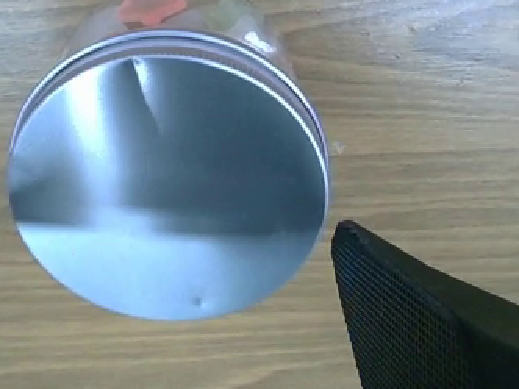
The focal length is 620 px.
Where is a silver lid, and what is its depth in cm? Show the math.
Position in the image: (169, 161)
Endpoints: (8, 175), (327, 175)
Apparent size = 327 - 8 = 319 px
Real size ~ 7.9 cm
Depth = focal length * real size / apparent size = 620 * 7.9 / 319 = 15.4 cm
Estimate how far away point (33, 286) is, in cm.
26.0
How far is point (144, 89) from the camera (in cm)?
14.0
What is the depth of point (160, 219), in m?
0.16
